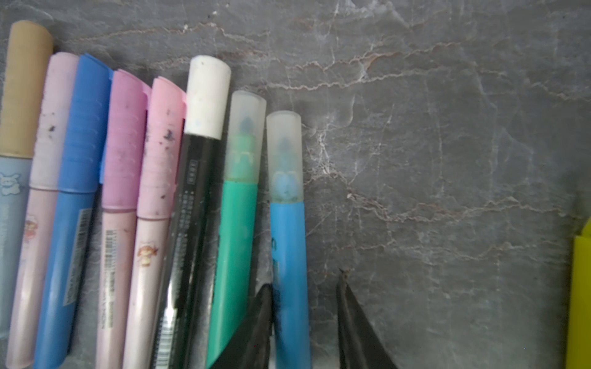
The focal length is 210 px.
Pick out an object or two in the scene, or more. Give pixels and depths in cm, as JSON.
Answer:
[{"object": "blue marker", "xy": [289, 255], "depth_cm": 8.5}]

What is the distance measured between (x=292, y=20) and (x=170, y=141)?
0.253ft

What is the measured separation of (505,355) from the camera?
0.094 meters

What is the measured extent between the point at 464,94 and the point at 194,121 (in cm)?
12.1

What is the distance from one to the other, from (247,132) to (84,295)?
0.112 m

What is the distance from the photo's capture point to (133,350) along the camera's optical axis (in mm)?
91

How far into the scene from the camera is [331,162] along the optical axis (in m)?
0.098

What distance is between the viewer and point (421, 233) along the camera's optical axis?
9.6cm

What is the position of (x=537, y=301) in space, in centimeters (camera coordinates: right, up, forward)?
(10.6, -5.3, 9.4)

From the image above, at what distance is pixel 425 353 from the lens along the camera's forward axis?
9.6cm

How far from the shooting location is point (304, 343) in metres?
0.085

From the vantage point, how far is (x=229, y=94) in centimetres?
10.1

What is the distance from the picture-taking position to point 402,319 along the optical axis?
96mm

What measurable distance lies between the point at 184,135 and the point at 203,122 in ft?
0.034

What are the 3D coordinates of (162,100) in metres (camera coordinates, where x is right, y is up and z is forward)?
(-0.061, 0.031, 0.090)
